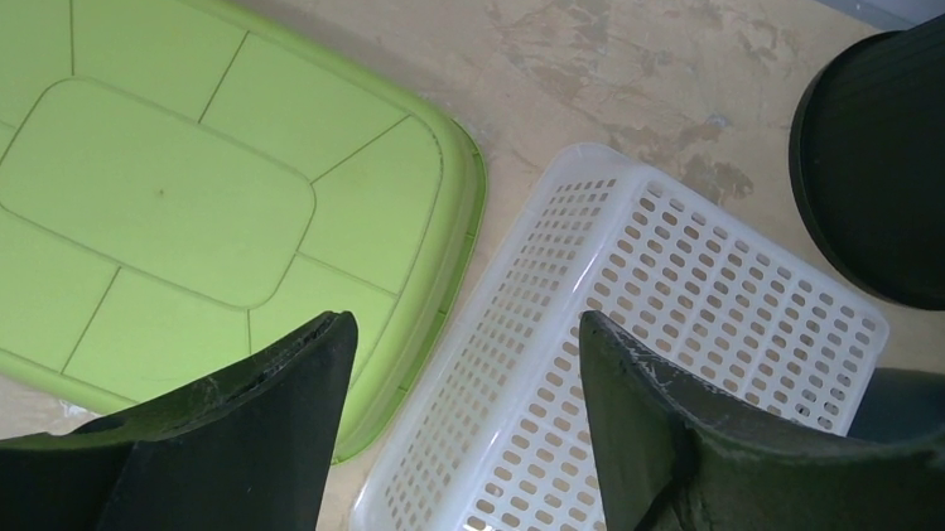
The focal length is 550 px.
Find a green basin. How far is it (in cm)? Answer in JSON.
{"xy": [189, 179], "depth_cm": 30.6}
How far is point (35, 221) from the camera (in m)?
0.294
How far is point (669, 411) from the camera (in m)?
0.079
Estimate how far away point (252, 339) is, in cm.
30.2
